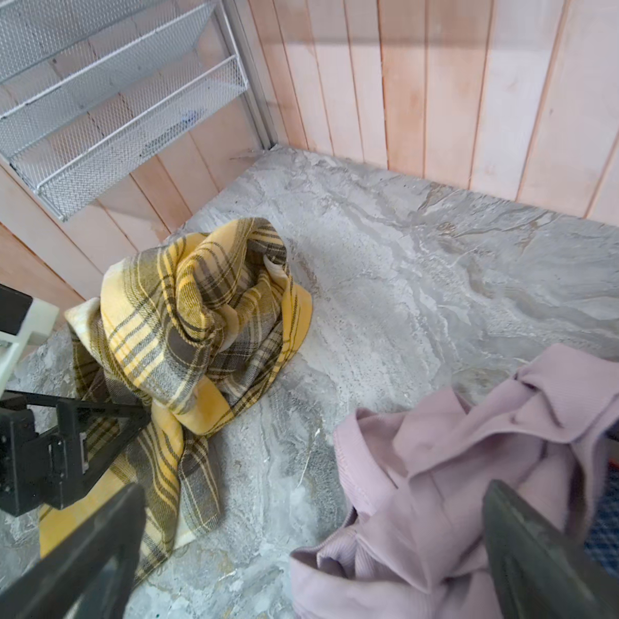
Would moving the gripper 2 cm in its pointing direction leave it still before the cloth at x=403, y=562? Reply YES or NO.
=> YES.
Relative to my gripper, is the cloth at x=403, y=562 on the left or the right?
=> Right, as far as I can tell.
